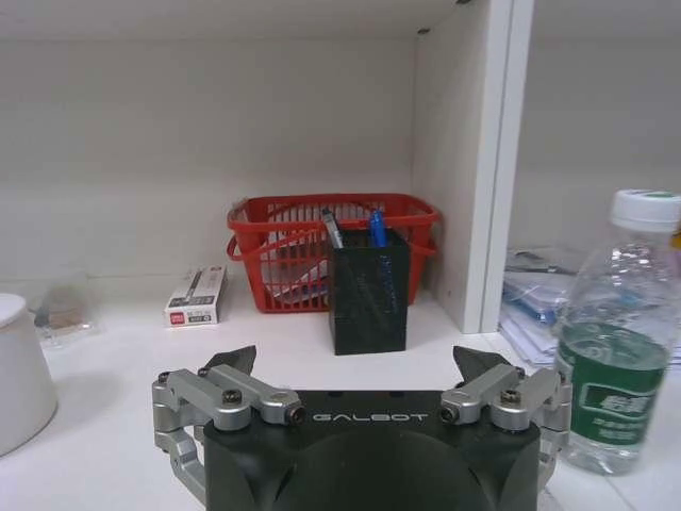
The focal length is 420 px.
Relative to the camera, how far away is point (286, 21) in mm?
460

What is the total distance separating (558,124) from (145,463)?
67.4cm

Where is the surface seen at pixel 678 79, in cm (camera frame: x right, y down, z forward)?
(51.2, -26.9, 61.5)

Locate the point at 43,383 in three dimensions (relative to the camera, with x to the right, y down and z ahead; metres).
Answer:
(-0.224, 0.095, 0.316)

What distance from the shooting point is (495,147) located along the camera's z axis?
1.266 feet

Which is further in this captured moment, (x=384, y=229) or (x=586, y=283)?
(x=384, y=229)

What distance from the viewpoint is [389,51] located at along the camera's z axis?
57.1 centimetres

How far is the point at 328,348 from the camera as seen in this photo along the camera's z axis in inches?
16.71

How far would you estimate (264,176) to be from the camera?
24.01 inches

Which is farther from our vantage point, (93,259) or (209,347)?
(93,259)

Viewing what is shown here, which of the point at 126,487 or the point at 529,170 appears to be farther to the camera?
the point at 529,170

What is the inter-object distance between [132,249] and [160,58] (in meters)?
0.275

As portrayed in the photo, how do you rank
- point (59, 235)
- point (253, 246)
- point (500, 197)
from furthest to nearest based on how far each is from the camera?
point (59, 235), point (253, 246), point (500, 197)

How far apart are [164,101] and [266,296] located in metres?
0.311

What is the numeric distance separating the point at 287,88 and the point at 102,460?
0.484 meters

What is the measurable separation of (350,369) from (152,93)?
456mm

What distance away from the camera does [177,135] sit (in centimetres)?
58.2

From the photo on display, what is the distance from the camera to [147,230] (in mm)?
619

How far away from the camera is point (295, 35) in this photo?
529 mm

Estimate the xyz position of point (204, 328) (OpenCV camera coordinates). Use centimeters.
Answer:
(-14.7, 7.8, 47.0)

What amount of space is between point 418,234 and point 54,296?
1.501ft

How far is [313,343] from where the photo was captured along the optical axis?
43.4 centimetres

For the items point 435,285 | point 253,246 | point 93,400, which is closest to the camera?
point 93,400
